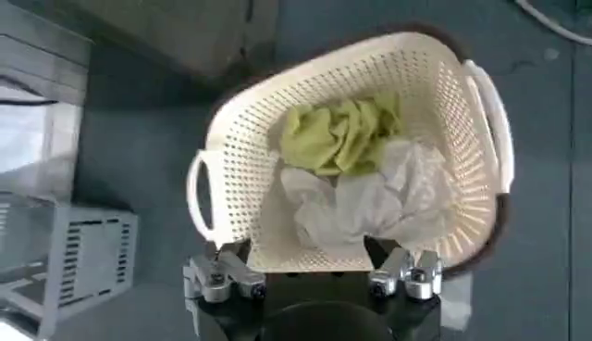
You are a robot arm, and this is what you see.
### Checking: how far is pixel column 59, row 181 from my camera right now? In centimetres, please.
The camera is 77.4 cm from pixel column 59, row 181.

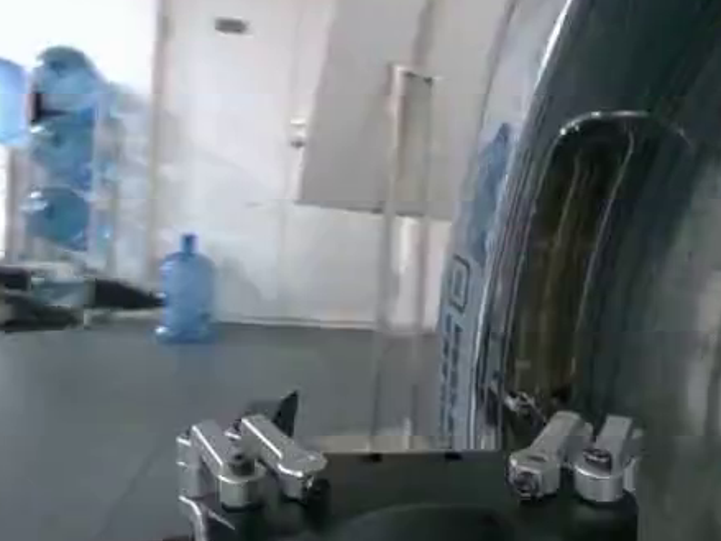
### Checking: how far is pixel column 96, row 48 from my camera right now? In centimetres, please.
The camera is 154.8 cm from pixel column 96, row 48.

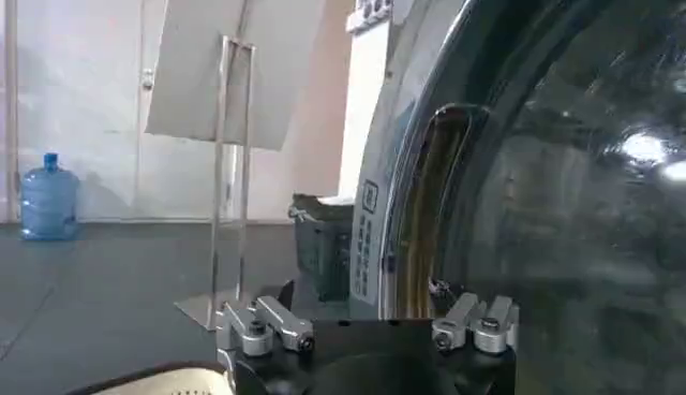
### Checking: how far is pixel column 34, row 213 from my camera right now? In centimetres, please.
The camera is 123.0 cm from pixel column 34, row 213.

